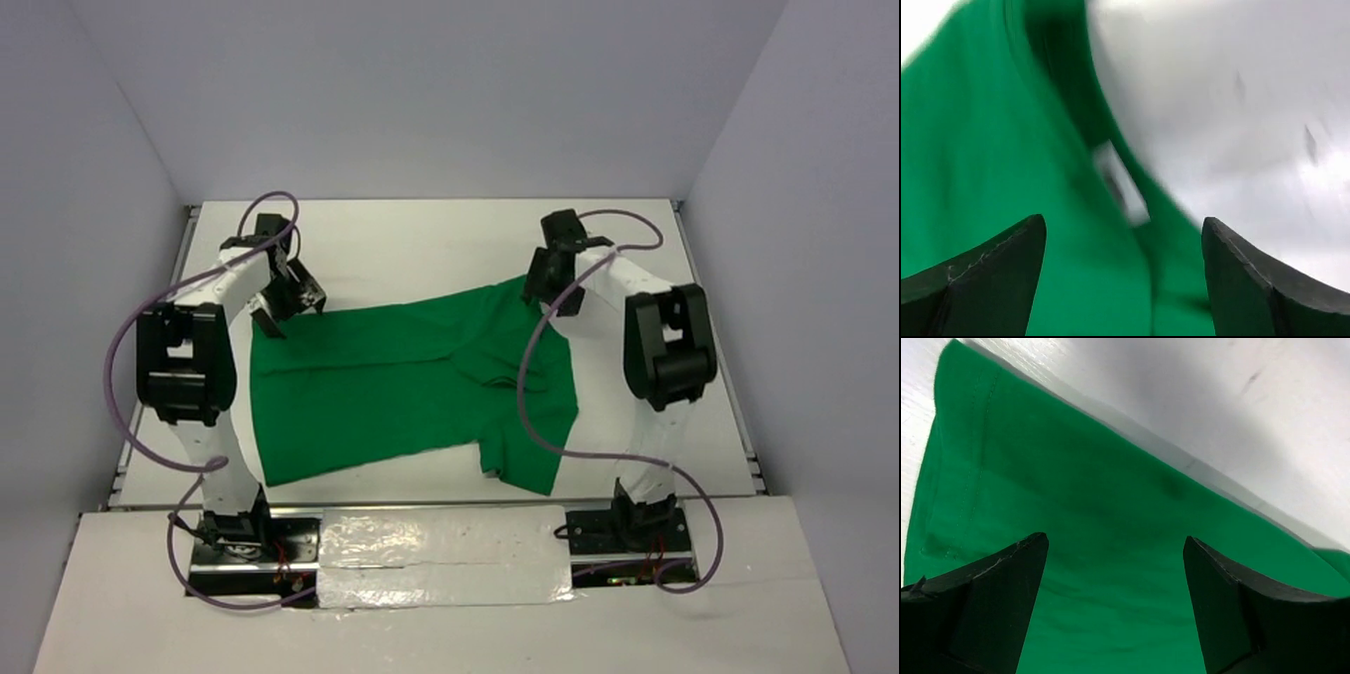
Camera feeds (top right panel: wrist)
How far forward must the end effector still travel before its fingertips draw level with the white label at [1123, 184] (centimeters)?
2.2 cm.

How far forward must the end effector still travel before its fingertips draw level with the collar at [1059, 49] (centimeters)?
4.9 cm.

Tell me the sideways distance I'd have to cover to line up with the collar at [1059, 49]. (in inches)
Left by 0.9 in.

